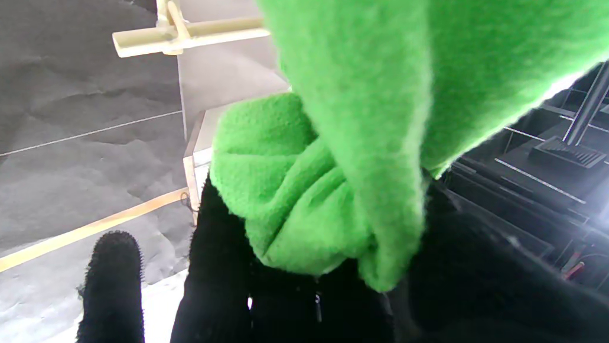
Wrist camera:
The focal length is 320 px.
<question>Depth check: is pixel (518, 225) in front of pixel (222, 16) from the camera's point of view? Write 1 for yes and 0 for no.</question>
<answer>0</answer>
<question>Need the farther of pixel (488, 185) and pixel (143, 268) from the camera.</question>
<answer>Pixel (488, 185)</answer>
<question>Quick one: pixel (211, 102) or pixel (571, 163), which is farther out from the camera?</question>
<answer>Pixel (571, 163)</answer>
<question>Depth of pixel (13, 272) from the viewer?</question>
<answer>About 40.8 cm</answer>
